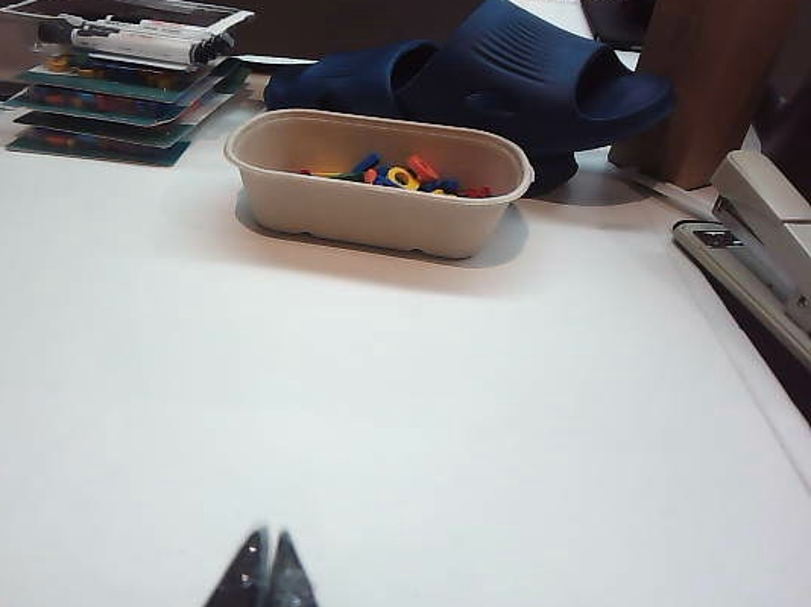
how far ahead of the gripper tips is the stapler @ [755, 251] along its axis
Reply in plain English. Approx. 29 centimetres.
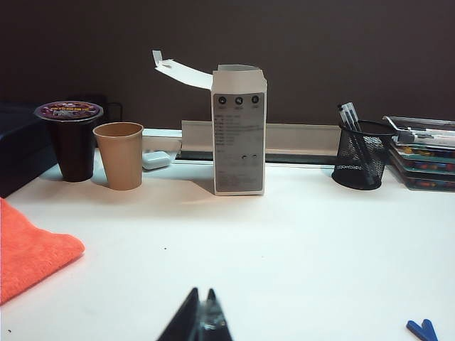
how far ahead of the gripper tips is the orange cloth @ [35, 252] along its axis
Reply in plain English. Approx. 19 centimetres.
